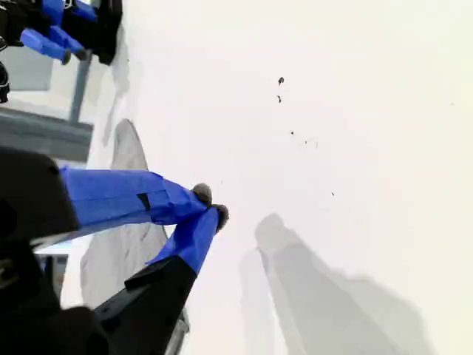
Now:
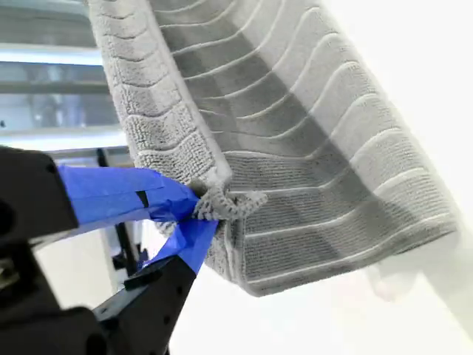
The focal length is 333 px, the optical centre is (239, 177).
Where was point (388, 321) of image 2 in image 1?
out of view
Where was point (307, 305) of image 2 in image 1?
out of view
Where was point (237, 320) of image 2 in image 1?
out of view
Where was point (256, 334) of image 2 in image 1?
out of view
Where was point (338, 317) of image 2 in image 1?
out of view
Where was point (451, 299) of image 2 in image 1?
out of view
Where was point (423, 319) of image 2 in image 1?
out of view
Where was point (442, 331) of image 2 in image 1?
out of view
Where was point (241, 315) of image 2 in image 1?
out of view
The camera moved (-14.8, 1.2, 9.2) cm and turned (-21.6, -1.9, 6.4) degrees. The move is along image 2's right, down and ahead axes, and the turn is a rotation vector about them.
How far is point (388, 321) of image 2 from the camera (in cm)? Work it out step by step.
Same point in image 1: out of view, so can't triangulate
Estimated depth ≈ 20.9 cm
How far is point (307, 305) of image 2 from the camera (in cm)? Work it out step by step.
Same point in image 1: out of view, so can't triangulate
Estimated depth ≈ 26.4 cm
